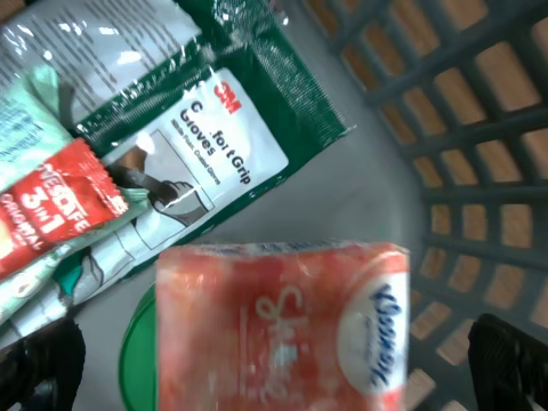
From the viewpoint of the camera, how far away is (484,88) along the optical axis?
0.14 m

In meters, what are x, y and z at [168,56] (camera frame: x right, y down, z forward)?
(-0.052, -0.073, 0.182)

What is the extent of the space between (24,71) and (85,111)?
28 mm

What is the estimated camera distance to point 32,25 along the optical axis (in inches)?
6.56

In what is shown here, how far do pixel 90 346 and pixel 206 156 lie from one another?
0.12 m

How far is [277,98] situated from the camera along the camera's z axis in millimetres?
199

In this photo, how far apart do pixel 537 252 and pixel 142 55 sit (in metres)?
0.20

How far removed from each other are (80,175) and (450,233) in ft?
0.59

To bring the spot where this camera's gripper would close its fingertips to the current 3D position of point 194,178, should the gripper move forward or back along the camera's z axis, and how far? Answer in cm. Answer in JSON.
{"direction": "forward", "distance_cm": 9.2}

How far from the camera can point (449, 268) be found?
0.623 ft

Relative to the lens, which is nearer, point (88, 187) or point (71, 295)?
point (88, 187)

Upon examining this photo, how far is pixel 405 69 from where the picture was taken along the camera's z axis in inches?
6.47

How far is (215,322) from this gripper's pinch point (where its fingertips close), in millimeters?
16

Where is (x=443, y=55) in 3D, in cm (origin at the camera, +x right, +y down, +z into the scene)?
(6.6, -5.9, 14.4)

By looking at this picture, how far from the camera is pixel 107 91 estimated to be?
0.18 m

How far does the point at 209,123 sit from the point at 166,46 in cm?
4.2

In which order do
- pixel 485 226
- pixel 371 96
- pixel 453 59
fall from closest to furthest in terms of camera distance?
pixel 453 59 → pixel 485 226 → pixel 371 96

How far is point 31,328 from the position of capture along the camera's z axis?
0.17 m

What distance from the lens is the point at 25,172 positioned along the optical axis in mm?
147

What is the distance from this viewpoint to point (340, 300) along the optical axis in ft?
0.33

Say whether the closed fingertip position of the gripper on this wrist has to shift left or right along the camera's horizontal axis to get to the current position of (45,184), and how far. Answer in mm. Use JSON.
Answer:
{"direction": "left", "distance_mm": 90}

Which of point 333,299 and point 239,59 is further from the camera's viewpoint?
point 239,59

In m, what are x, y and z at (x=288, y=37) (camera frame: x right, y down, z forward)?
(0.008, -0.090, 0.197)

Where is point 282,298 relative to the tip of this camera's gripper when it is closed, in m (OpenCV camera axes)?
(0.002, -0.009, 0.002)

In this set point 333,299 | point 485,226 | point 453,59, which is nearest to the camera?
point 333,299

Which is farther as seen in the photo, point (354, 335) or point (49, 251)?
point (49, 251)

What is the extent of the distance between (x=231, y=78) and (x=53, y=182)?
9.7 centimetres
